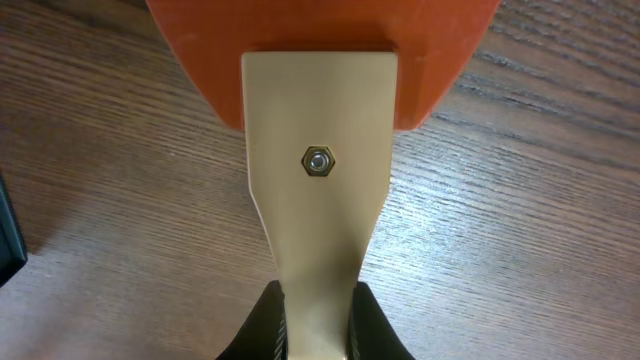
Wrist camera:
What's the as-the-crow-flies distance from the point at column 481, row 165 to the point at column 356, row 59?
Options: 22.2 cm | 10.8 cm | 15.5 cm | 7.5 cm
7.5 cm
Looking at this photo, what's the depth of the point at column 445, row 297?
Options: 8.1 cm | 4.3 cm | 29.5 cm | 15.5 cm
15.5 cm
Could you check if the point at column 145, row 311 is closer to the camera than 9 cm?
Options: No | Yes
No
